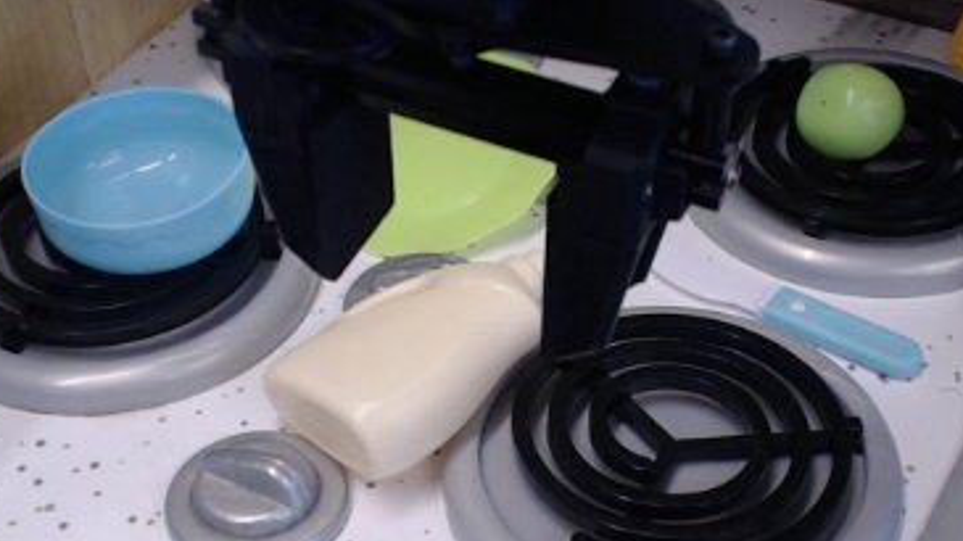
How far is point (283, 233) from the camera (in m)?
0.30
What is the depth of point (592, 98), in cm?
27.1
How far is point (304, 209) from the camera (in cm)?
29.8
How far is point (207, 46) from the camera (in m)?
0.29
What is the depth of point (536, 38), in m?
0.25
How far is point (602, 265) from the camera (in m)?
0.27
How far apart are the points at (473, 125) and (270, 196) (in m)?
0.05
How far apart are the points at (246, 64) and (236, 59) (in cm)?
0.2
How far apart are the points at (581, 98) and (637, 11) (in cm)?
2.0
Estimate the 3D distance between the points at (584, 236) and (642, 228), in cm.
1.0
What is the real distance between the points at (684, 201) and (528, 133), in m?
0.03
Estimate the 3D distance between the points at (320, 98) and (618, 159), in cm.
6.3
